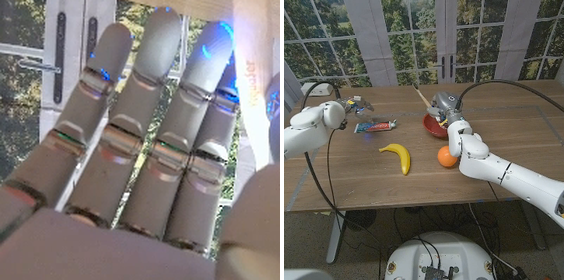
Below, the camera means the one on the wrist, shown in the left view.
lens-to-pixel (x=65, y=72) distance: 20.3 in.
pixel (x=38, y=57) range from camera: 20.1 in.
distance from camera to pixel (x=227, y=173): 21.7 in.
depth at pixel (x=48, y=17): 19.9 in.
